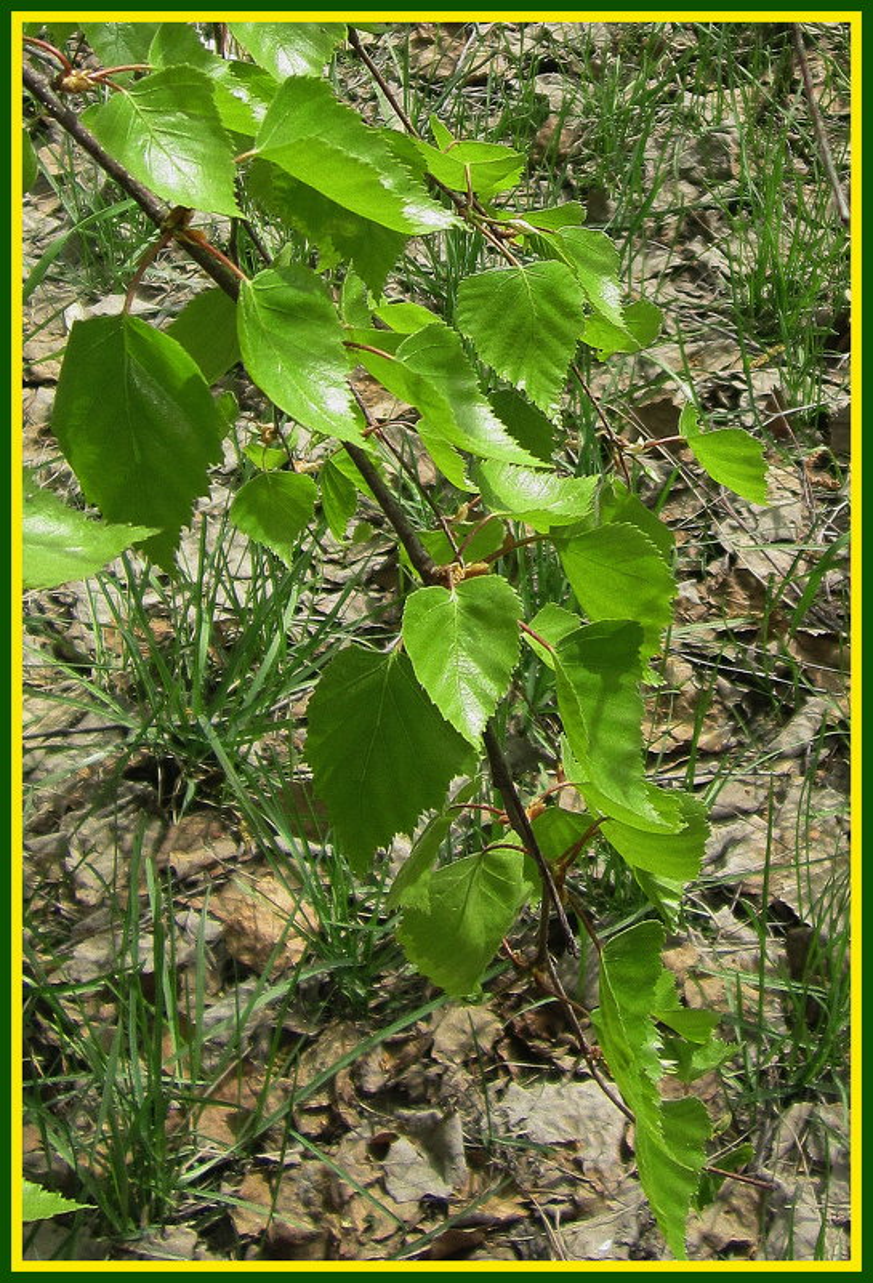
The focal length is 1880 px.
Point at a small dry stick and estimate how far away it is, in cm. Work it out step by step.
Location: (820, 127)
Edge pixels: (792, 23), (846, 226)
Size in pixels = sqrt((846 - 792)**2 + (226 - 23)**2) = 210 px
Real size ~ 11.0 cm
Distance from the camera = focal length * real size / size in pixels = 1880 * 11.0 / 210 = 98.5 cm
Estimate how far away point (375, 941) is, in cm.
93.1
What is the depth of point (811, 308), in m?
1.285
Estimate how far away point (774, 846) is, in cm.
102.3
